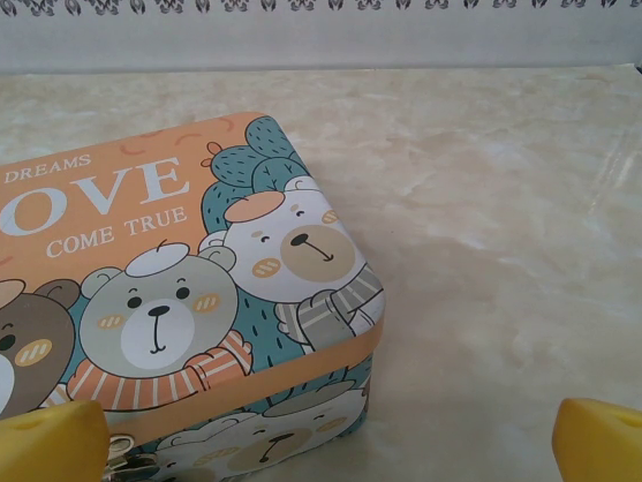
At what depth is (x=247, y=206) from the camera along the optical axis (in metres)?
0.160

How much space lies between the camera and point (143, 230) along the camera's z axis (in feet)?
0.503

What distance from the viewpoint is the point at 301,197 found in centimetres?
16.2

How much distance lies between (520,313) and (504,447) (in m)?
0.067

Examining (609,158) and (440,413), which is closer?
(440,413)

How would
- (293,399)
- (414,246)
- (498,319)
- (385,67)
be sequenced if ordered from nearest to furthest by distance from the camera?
(293,399) < (498,319) < (414,246) < (385,67)

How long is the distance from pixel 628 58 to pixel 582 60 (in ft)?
0.141

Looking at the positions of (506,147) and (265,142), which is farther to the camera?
(506,147)

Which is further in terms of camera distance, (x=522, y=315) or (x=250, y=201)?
(x=522, y=315)

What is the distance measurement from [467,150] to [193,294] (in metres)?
0.235

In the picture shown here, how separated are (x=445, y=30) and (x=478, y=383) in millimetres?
347

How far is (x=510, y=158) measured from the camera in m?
0.300

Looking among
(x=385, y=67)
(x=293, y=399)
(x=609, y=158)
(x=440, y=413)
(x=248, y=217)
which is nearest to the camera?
(x=293, y=399)

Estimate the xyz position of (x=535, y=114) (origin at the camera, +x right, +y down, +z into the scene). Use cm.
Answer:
(16.1, -9.5, 33.8)

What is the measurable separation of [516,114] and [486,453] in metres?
0.260

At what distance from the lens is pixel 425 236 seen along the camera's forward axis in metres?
0.250

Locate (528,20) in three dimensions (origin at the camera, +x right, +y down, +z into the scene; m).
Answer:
(0.188, -0.200, 0.409)

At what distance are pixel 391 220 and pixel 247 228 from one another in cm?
12.6

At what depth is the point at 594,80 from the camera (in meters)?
0.376

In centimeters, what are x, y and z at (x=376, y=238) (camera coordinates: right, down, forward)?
(3.0, -0.1, 25.0)

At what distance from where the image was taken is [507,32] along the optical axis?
1.369ft

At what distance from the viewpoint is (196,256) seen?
0.143m

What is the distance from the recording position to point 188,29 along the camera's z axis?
0.426 meters
